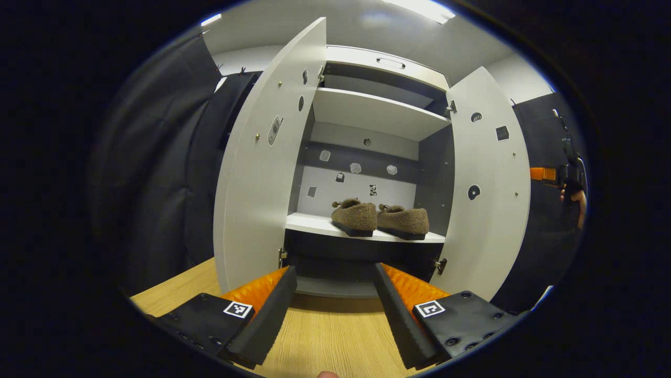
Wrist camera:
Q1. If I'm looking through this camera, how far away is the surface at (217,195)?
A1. 138 mm

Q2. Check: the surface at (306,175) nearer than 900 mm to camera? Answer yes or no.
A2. yes

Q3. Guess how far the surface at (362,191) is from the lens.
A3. 700 mm

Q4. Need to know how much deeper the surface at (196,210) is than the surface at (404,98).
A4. 106 mm

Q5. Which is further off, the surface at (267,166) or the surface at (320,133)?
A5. the surface at (320,133)

